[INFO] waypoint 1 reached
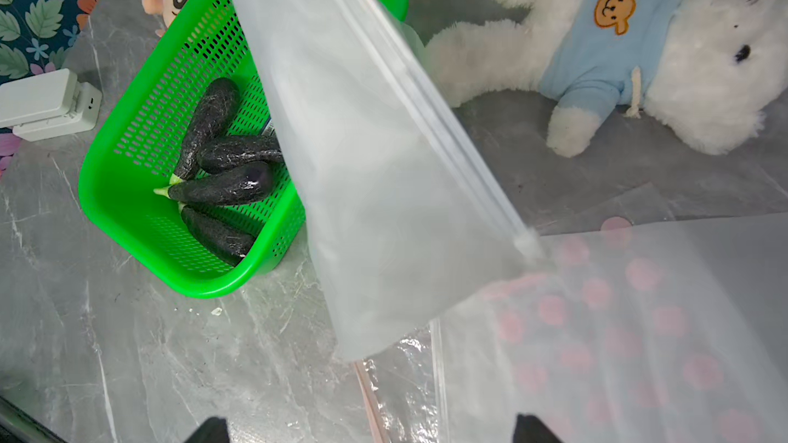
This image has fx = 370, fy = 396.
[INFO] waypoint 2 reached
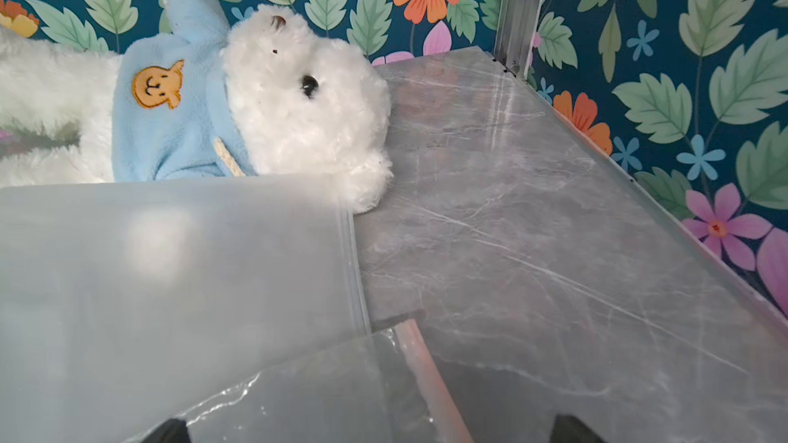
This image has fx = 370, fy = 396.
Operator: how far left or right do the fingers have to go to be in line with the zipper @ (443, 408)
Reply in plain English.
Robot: 3.9 cm to the right to line up with the zipper @ (443, 408).
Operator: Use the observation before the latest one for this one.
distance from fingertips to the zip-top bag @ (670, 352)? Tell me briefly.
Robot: The fingertips are 33.6 cm from the zip-top bag @ (670, 352).
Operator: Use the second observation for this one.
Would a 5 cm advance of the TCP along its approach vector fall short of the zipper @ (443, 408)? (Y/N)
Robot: Y
